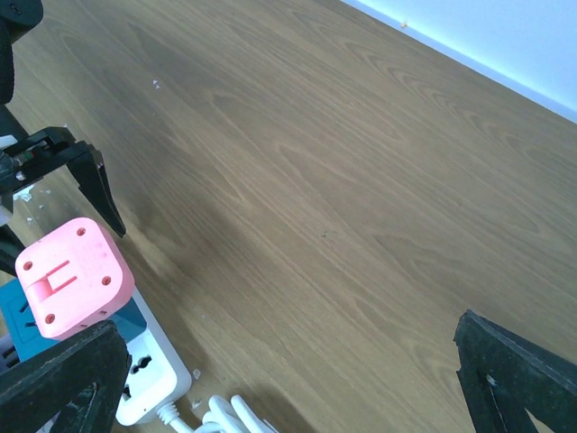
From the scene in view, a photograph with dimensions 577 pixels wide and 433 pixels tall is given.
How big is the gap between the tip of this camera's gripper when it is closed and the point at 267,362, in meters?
0.206

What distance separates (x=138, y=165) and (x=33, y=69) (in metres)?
0.232

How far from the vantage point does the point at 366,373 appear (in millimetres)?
276

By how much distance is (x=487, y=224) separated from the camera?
0.323 metres

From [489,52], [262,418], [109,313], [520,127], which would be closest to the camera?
[109,313]

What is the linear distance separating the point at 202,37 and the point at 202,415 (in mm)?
434

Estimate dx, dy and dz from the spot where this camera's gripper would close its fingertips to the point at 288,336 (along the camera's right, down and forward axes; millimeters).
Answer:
(-2, 65, 196)

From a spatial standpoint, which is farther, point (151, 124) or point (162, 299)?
point (151, 124)

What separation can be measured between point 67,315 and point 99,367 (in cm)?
14.4

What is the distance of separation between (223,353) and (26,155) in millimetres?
207

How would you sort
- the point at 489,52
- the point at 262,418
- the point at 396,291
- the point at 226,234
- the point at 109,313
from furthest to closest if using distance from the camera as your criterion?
the point at 489,52 → the point at 226,234 → the point at 396,291 → the point at 262,418 → the point at 109,313

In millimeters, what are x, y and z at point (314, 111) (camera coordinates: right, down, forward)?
(27, -118, 392)

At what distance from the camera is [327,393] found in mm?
271

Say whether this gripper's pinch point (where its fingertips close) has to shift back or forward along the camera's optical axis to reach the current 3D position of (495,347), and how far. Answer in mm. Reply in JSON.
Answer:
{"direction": "back", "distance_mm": 19}

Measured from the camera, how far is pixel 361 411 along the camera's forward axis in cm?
26.4

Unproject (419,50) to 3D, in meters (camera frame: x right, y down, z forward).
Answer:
(0.157, -0.203, 0.423)

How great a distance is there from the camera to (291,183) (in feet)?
1.161

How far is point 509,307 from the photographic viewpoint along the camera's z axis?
290 mm

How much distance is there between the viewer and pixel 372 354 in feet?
0.922

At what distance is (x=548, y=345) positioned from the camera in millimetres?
276

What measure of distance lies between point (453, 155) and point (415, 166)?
0.042m

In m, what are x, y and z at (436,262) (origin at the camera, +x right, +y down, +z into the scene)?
(0.130, 0.039, 0.310)

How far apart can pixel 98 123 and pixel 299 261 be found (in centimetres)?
28.8

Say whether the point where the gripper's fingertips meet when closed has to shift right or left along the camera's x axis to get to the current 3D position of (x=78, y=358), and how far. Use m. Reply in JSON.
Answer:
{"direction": "left", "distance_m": 0.045}

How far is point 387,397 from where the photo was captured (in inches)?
10.52

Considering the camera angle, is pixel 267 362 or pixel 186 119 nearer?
pixel 267 362

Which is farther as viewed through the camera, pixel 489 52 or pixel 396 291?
pixel 489 52
